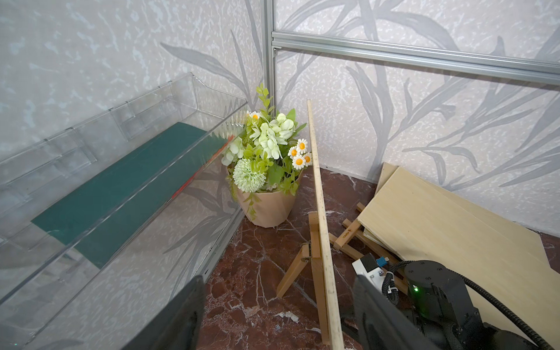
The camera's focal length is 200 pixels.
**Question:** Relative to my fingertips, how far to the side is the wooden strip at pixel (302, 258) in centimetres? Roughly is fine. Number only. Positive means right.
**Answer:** 4

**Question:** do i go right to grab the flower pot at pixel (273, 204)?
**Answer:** no

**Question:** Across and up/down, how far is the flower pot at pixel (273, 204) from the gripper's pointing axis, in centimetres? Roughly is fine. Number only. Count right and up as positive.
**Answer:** -1, -19

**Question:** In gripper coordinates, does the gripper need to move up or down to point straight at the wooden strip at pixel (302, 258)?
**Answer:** down

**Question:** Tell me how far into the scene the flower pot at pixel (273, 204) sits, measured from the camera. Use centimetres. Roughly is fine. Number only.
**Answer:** 48

